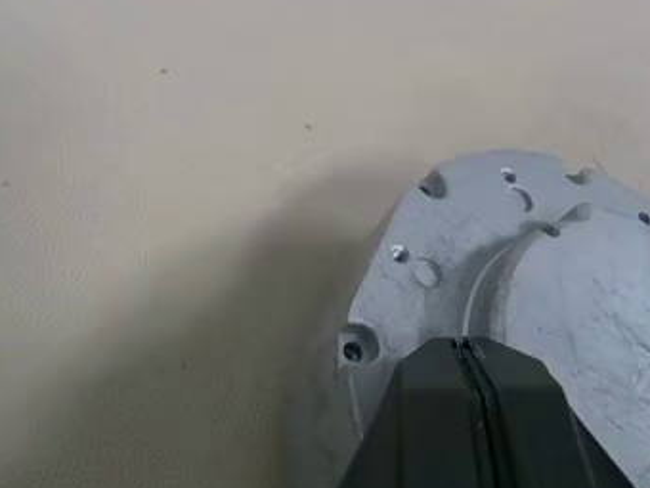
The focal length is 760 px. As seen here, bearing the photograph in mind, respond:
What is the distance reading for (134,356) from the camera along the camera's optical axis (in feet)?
0.413

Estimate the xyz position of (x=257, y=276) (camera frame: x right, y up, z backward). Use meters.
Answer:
(-0.013, -0.007, -0.144)

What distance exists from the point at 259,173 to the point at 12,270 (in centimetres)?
5.2

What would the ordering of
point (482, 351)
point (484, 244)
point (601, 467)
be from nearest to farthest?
point (601, 467) < point (482, 351) < point (484, 244)

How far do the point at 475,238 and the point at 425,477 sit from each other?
64 mm

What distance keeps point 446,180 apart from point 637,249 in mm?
36

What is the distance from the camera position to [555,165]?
137 millimetres

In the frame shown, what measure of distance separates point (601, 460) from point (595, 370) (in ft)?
0.157

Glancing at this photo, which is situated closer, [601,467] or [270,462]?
[601,467]

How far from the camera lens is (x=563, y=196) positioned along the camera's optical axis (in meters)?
0.133

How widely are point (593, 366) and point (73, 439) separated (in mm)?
80

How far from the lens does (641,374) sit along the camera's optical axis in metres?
0.114

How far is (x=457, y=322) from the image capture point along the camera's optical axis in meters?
0.111

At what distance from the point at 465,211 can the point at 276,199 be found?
0.046m

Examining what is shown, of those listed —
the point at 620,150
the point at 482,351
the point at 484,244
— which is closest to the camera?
the point at 482,351

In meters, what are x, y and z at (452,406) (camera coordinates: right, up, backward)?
(0.012, -0.016, -0.071)

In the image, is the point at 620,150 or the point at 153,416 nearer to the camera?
the point at 153,416

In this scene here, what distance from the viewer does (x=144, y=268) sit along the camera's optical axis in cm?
13.5

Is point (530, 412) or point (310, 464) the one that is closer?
point (530, 412)

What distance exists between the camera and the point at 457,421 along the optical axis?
0.069 m

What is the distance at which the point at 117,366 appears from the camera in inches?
4.89

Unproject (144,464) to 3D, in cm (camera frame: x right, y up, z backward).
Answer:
(-2.8, -3.5, -11.8)

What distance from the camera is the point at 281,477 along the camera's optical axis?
125 mm
